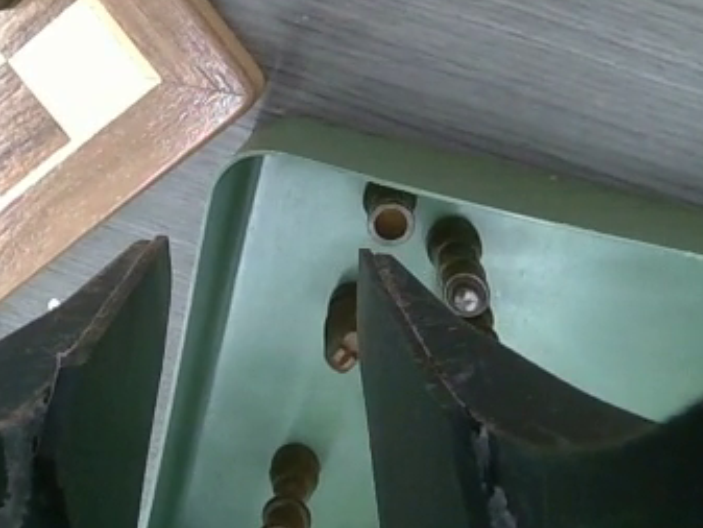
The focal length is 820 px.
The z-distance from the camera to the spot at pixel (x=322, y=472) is 11.8 in.
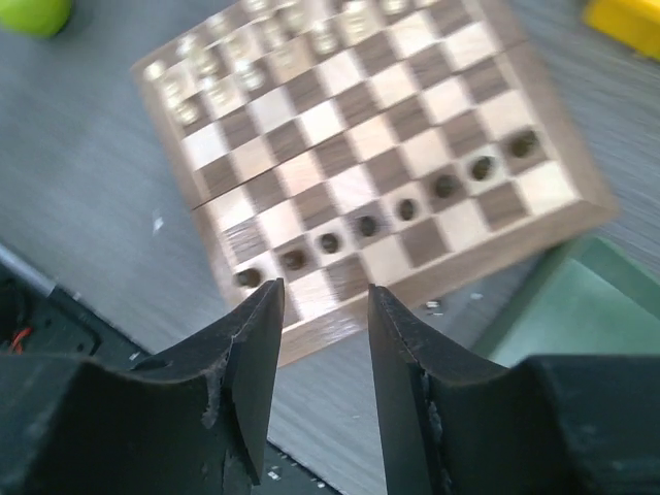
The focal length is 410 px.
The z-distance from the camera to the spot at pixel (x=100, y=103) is 14.8 in.
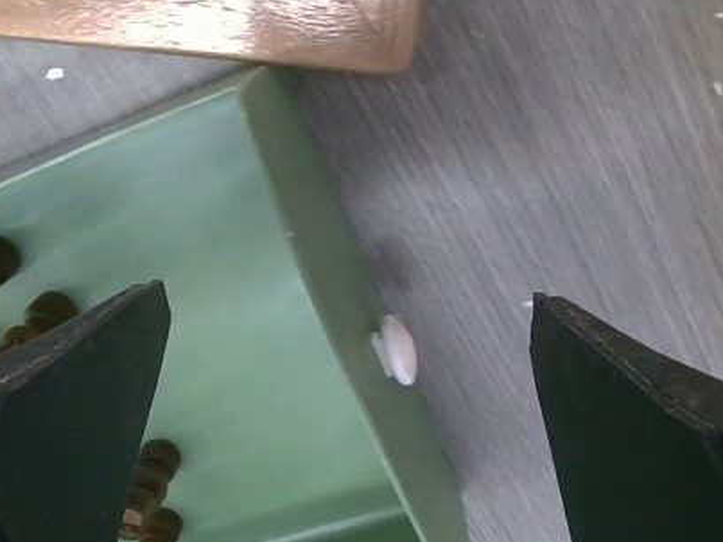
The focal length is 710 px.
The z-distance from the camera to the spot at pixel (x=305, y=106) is 8.5 in.
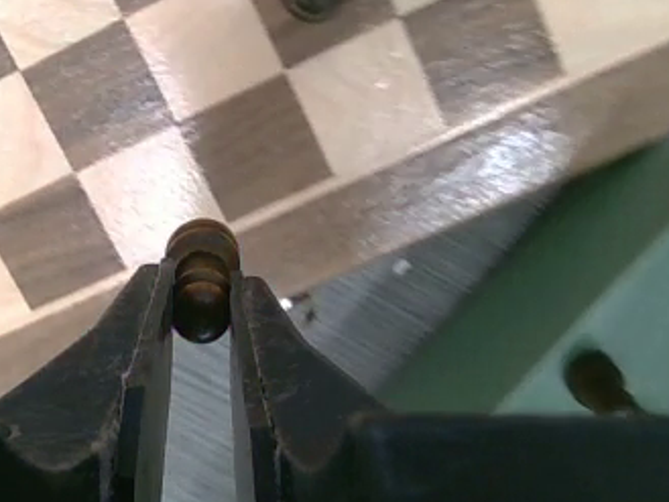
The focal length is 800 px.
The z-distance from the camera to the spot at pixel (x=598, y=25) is 7.8 in.
